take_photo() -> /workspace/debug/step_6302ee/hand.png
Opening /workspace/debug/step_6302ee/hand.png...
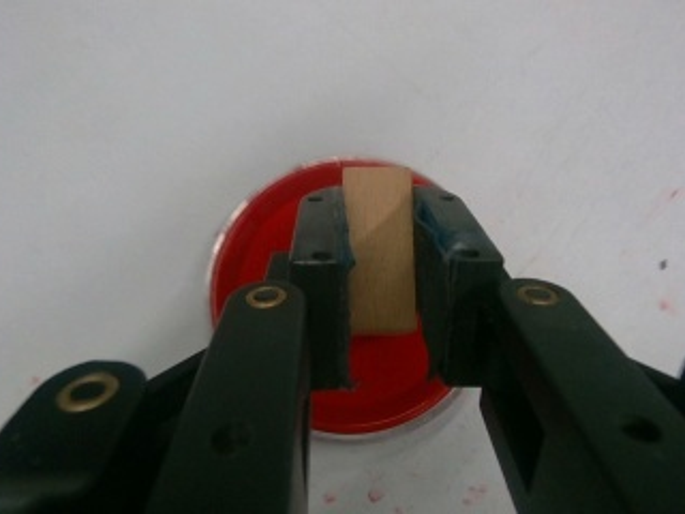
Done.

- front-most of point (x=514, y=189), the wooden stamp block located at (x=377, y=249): The wooden stamp block located at (x=377, y=249).
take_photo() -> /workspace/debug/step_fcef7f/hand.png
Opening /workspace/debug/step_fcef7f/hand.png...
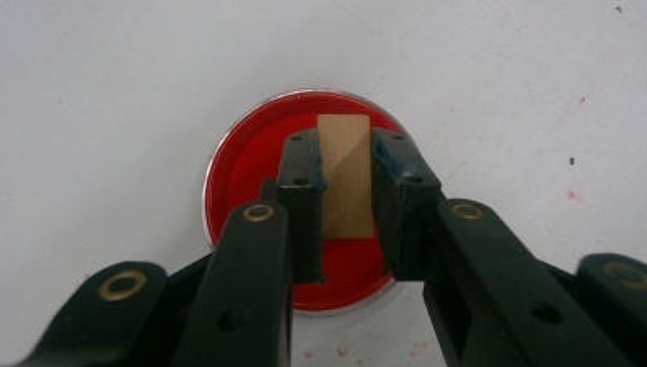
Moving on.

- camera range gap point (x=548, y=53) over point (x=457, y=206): 58 mm.
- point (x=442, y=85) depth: 140 mm.
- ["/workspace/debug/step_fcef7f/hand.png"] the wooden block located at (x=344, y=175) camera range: 106 mm.
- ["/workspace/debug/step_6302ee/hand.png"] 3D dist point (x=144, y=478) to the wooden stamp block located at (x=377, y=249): 63 mm.
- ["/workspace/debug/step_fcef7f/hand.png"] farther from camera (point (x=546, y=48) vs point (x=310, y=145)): Point (x=546, y=48).
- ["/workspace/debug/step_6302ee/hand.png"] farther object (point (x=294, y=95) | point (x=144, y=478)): Point (x=294, y=95).
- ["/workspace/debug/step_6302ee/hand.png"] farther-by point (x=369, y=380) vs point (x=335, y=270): 42 mm.
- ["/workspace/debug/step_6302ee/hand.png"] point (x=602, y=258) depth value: 142 mm.
